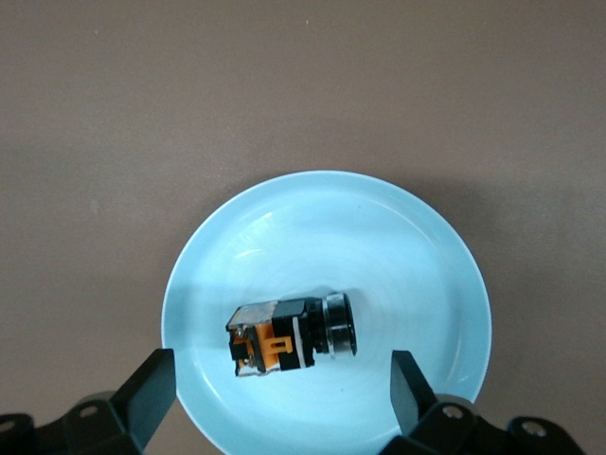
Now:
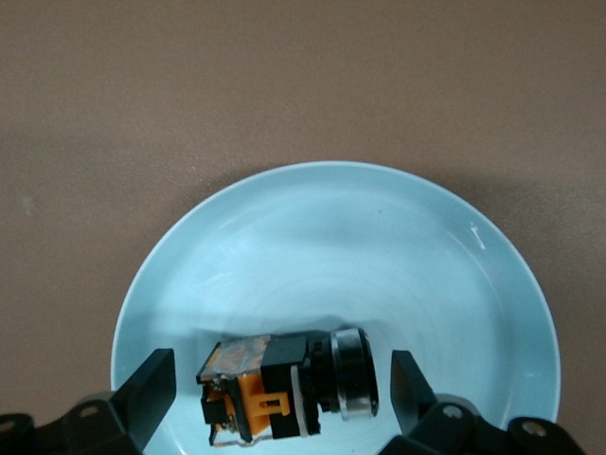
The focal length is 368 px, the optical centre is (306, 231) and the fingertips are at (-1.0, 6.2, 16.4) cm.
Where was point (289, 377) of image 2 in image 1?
[291, 325]
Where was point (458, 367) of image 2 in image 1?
[420, 322]
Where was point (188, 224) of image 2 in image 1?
[216, 218]
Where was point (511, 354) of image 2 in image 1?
[459, 314]
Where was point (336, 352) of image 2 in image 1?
[326, 310]
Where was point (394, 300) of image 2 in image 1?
[371, 275]
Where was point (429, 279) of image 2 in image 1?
[397, 258]
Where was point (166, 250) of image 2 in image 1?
[199, 239]
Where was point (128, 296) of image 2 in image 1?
[172, 274]
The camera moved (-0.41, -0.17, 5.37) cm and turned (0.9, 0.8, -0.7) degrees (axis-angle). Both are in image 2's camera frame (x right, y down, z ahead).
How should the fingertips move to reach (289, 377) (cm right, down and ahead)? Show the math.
Same point in image 1: (291, 325)
Lens distortion: small
Without the rotation = (291, 325) rotated by (-0.9, -0.8, 0.7) degrees = (285, 331)
Disparity in y = 331 - 377 = -46 px
Pixels from centre = 331 - 231 = 100 px
Depth = (focal length × move down - pixels from centre × move ahead) / disparity = (368 × (-0.17) - 100 × 5.37) / (-46) = (-62.56 - 537) / (-46) = -599.56 / (-46) = 13.0 cm
Right of the camera = (x - centre x) × depth / focal length = (289 - 306) × 13.0 / 368 = -0.6 cm
Down from the camera = (y - centre y) × depth / focal length = (377 - 231) × 13.0 / 368 = 5.2 cm
From the fingertips = (right, down, depth) - fingertips = (-0.6, 5.2, 13.0) - (-1.0, 6.2, 16.4) = (0.4, -1.0, -3.4) cm
Would the fingertips close on that exact spot? maybe
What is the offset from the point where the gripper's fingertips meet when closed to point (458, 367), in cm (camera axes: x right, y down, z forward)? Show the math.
Same point in image 1: (420, 322)
Lens distortion: small
Without the rotation = (420, 322) rotated by (-0.9, -0.8, 0.7) degrees = (414, 329)
Disparity in x = 414 - 458 = -44 px
Pixels from centre = 414 - 306 = 108 px
Depth = (focal length × move right - pixels from centre × move ahead) / disparity = (368 × (-0.41) - 108 × 5.37) / (-44) = (-150.88 - 579.96) / (-44) = -730.84 / (-44) = 16.6 cm
Right of the camera ≈ 7.0 cm
Down from the camera ≈ 6.2 cm
From the fingertips = (right, down, depth) - fingertips = (7.0, 6.2, 16.6) - (-1.0, 6.2, 16.4) = (8.0, 0.0, 0.2) cm
Would the fingertips close on that exact spot? no
